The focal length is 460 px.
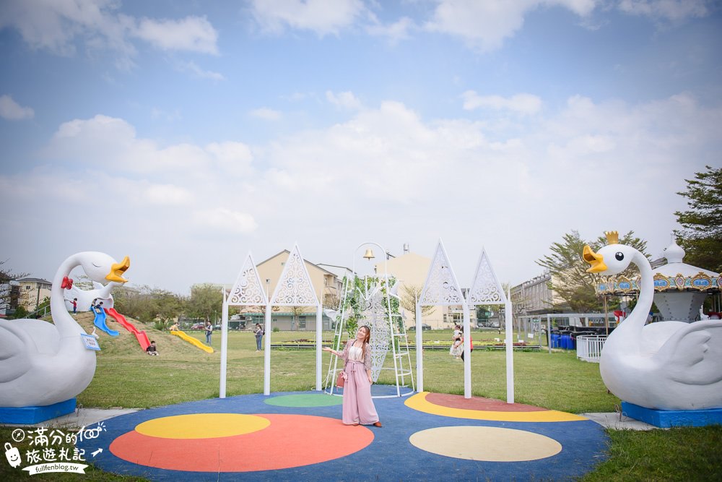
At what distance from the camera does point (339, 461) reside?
575 centimetres

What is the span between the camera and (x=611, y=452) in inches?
235

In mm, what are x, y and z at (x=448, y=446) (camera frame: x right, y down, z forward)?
(1198, 2825, 6387)

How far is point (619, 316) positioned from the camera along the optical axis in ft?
45.4

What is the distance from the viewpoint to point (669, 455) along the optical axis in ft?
18.5

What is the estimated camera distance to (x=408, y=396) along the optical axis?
421 inches

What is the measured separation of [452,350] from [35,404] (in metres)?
14.2

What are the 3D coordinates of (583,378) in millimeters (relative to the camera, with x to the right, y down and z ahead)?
(6532, 4036, 13641)

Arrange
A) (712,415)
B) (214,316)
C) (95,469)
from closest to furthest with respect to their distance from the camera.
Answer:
(95,469) < (712,415) < (214,316)

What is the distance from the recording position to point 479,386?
40.8ft

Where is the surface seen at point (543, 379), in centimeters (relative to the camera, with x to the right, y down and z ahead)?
(530, 403, 1347)

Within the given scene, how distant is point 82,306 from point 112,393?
48.9ft

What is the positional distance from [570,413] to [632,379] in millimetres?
1652

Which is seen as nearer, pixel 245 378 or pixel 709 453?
pixel 709 453

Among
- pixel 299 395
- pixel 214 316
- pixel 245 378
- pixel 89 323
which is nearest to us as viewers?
pixel 299 395

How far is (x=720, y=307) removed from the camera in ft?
70.9

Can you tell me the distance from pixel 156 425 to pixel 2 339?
265cm

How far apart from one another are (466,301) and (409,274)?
48.7m

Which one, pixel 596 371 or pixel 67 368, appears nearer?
pixel 67 368

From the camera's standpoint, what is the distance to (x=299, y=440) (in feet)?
22.2

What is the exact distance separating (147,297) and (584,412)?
46.6m

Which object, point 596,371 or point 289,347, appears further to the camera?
point 289,347

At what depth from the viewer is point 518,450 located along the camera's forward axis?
6.12 meters
